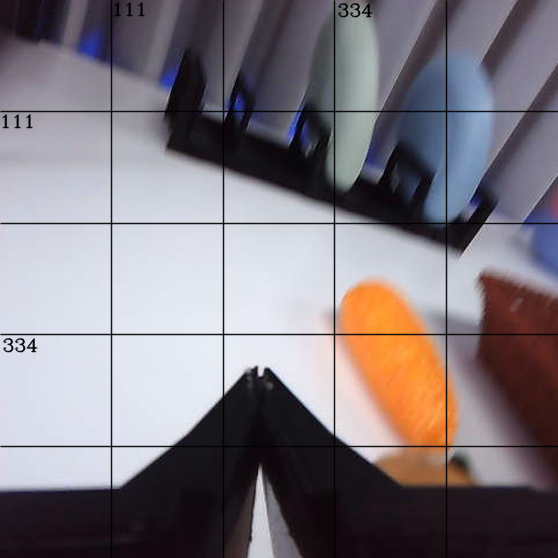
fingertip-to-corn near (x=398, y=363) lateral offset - right 0.087 m
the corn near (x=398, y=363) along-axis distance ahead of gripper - 0.177 m
